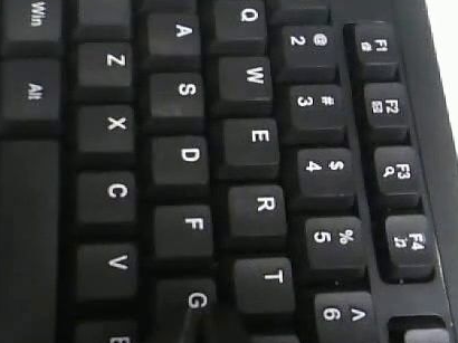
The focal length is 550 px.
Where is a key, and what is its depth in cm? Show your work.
Location: (31, 20)
Edges: (1, 20), (61, 20)
Span in pixels = 61 - 1 = 60 px
Real span: about 1.7 cm
Distance = focal length * real span / span in pixels = 550 * 1.7 / 60 = 15.6 cm
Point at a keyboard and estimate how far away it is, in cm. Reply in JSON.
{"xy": [159, 145], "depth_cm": 14.3}
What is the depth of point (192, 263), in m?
0.134
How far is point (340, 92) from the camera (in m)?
0.150
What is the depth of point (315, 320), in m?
0.131
